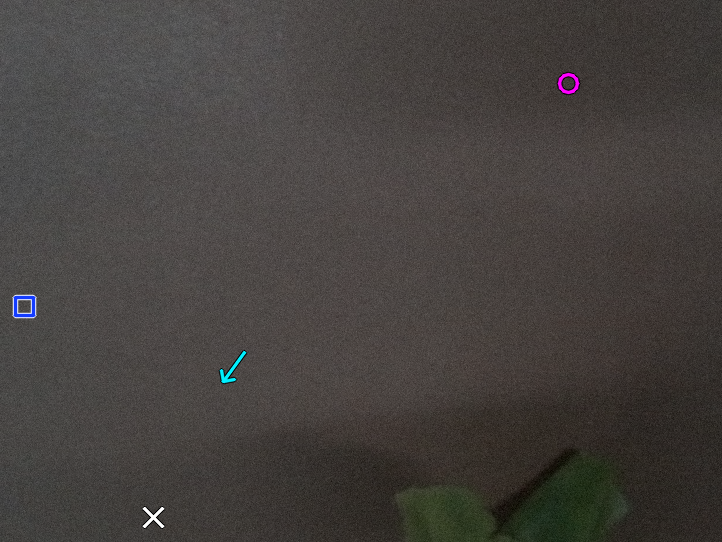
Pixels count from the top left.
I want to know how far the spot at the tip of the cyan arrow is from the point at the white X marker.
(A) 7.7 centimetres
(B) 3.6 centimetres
(B)
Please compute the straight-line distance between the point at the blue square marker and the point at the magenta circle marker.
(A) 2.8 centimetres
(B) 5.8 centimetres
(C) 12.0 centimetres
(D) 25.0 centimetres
(C)
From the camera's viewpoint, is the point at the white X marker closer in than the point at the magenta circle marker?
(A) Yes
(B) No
(B)
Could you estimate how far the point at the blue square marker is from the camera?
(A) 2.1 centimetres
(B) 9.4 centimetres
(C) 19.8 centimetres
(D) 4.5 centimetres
(C)
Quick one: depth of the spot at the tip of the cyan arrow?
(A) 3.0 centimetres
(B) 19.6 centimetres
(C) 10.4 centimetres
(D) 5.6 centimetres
(B)
